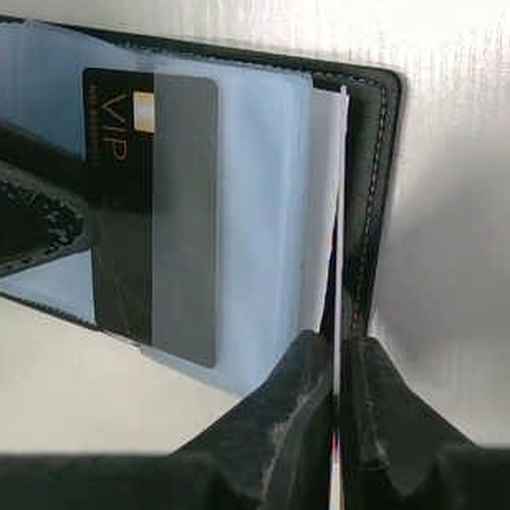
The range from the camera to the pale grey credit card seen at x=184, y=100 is 18.8 cm.
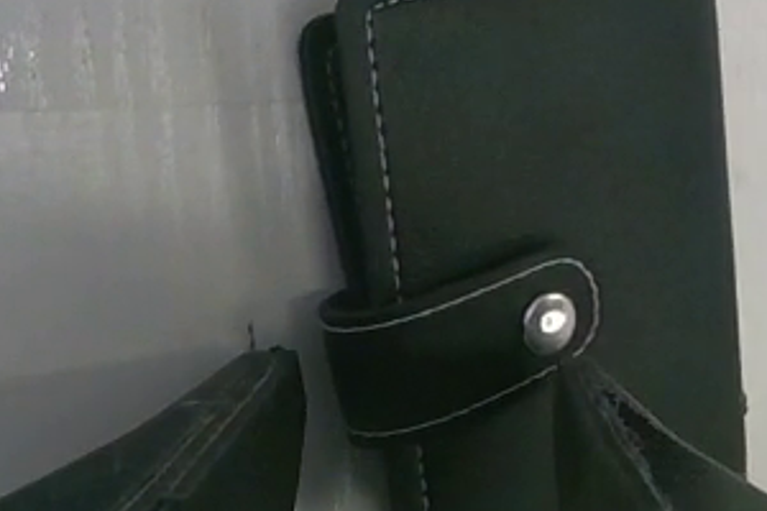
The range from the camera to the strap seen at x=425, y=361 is 14.3 cm.
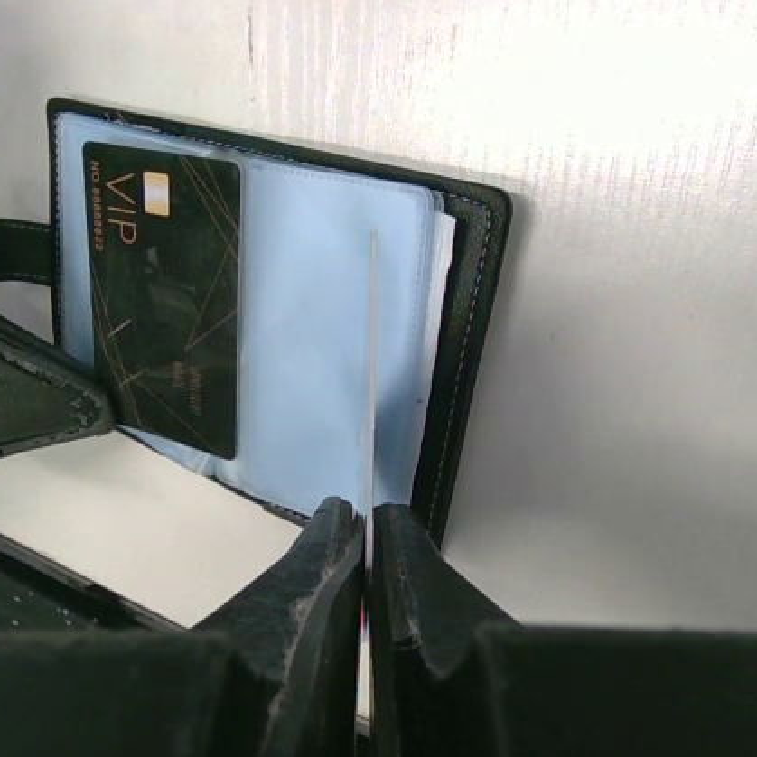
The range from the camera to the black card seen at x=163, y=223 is 19.7 cm.
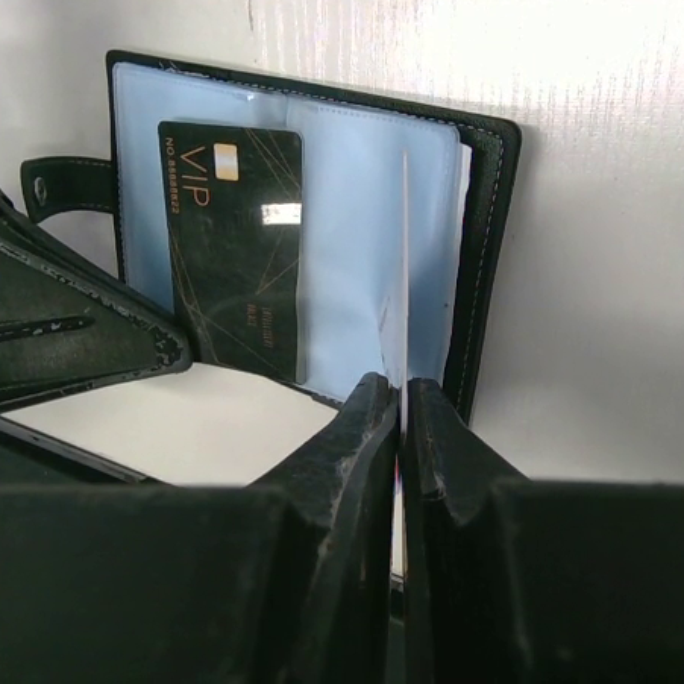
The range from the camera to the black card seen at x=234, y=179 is 19.3 cm.
